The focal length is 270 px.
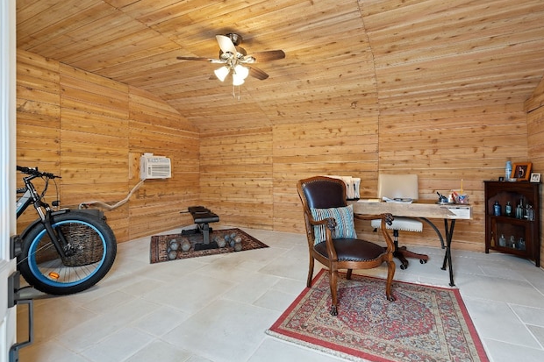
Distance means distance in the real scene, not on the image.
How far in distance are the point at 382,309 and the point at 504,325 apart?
85cm

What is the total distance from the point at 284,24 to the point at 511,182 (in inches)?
134

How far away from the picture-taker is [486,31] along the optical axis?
8.59 ft

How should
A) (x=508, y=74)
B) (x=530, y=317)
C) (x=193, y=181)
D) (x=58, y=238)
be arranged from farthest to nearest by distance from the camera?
1. (x=193, y=181)
2. (x=508, y=74)
3. (x=58, y=238)
4. (x=530, y=317)

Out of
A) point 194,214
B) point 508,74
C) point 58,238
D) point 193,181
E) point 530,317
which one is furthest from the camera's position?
point 193,181

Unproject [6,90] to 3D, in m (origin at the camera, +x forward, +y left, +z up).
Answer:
(0.94, 0.93, 0.32)

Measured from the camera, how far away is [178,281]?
2.87 meters

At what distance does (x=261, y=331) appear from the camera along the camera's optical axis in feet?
6.53

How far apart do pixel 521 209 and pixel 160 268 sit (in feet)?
15.1

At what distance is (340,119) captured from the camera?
15.4 ft

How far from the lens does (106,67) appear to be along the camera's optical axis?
3.85 meters

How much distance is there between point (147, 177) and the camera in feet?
15.4

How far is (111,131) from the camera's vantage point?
4.29 meters

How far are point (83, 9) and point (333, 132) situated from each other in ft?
12.2

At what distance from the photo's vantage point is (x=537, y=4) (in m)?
2.28

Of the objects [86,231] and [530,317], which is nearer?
[530,317]

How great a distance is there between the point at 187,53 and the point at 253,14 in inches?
46.8

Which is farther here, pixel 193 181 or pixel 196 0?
pixel 193 181

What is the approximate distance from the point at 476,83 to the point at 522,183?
53.4 inches

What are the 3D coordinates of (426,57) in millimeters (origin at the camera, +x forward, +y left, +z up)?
(3063, -1765, 1411)

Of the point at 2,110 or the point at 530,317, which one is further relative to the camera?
the point at 530,317

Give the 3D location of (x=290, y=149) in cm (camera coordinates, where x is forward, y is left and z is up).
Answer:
(514, -36, 60)

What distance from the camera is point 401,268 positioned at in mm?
3233
